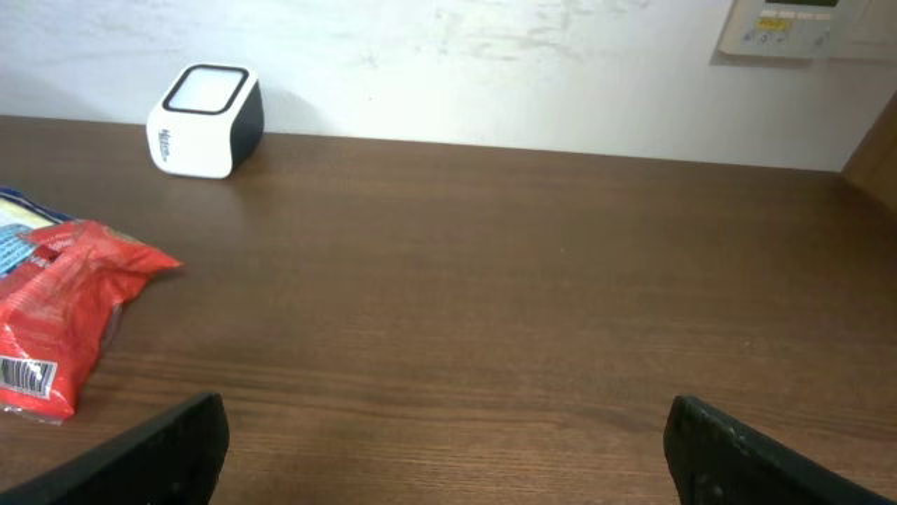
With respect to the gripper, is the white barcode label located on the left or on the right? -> left
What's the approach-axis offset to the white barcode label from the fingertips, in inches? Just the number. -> 4.9
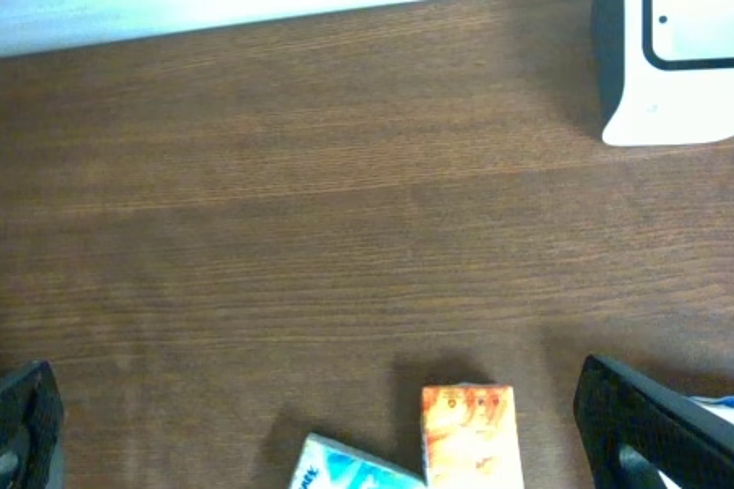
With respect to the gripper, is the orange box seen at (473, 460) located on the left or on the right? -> right
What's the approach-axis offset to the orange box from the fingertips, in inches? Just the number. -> 5.2
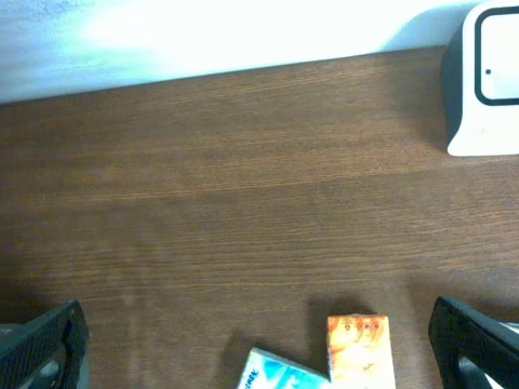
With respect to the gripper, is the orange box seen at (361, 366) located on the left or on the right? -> right
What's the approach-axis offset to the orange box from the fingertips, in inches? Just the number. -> 5.2
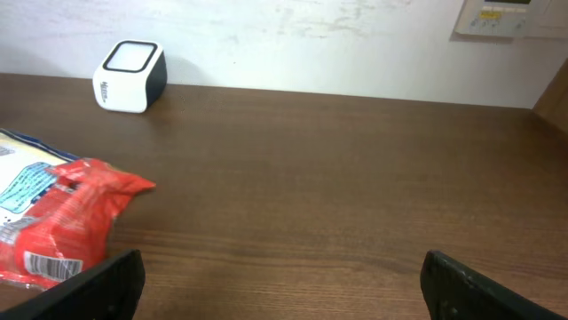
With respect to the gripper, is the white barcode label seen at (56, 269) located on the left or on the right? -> left
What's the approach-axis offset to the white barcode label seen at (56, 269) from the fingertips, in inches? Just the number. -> 3.7
